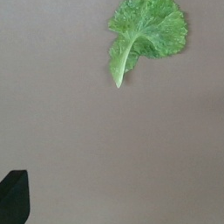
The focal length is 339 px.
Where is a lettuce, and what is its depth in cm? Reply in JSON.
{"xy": [146, 31], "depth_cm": 56.3}
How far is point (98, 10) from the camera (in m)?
0.582
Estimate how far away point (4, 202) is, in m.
0.126
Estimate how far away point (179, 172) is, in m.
0.609
